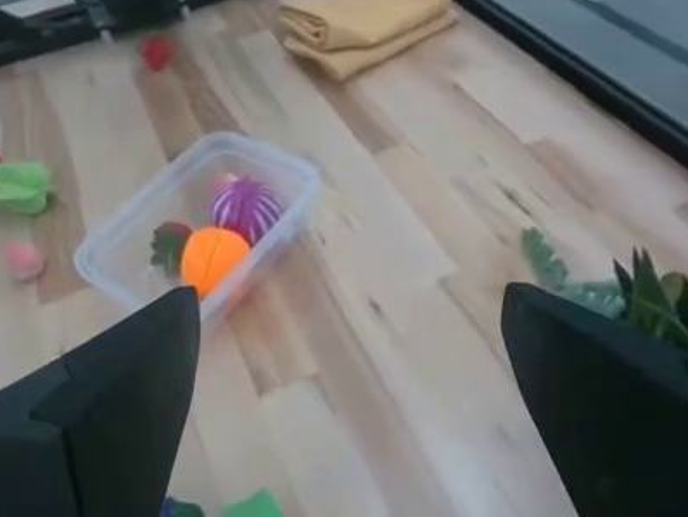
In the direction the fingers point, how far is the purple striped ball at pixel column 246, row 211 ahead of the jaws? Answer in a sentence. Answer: Only counting the approach direction, the purple striped ball at pixel column 246, row 211 is forward of the fingertip plane by 31 centimeters.
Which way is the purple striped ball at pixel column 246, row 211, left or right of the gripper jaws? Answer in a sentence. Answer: The lateral correction needed for the purple striped ball at pixel column 246, row 211 is to the left.
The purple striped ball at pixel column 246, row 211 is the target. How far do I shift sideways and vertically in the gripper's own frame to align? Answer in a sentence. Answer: To line the gripper up with the purple striped ball at pixel column 246, row 211 in its own frame, it should move 5 centimeters to the left and 10 centimeters down.
